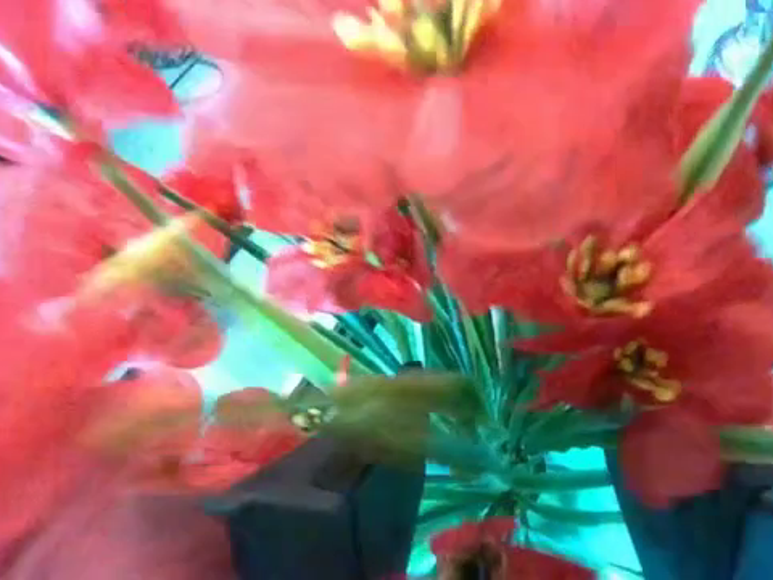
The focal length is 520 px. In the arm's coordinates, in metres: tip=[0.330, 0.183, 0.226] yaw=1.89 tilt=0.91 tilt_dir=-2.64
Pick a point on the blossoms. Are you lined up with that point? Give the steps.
Blossoms: pixel (624, 274)
Where the gripper would land, going straight down: (514, 385)
Offset right in the image ≈ 0.022 m
Offset up in the image ≈ 0.002 m
Image right, in the arm's axes = (cos(yaw), sin(yaw)) = (cos(1.89), sin(1.89)) = (-0.314, 0.949)
Image up, in the arm's axes = (-sin(yaw), cos(yaw)) = (-0.949, -0.314)
Move = offset right · image right + offset up · image up = 0.022 · (-0.314, 0.949) + 0.002 · (-0.949, -0.314) = (-0.009, 0.020) m
Target = tip + move = (0.330, 0.183) + (-0.009, 0.020) = (0.321, 0.203) m
Distance to move = √((-0.009)² + 0.020²) = 0.022 m
Lined up (within 0.02 m)? 0.022 ≥ 0.02, so no
